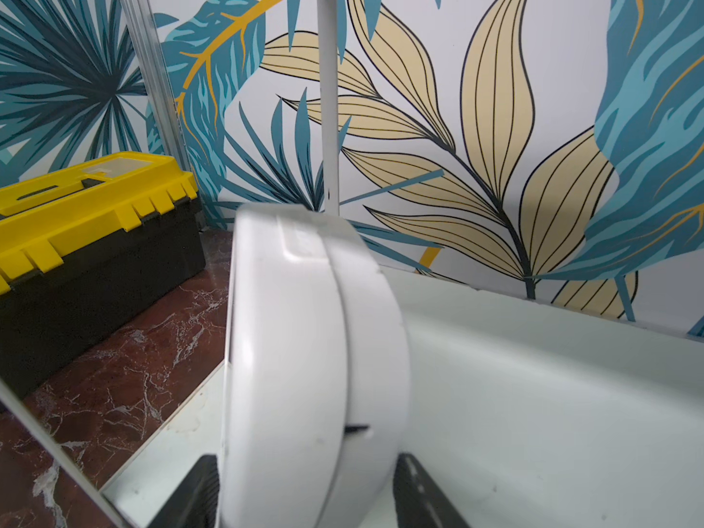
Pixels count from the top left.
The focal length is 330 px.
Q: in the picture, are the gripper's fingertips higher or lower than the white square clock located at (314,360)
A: lower
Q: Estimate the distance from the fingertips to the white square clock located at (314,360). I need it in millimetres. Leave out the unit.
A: 43
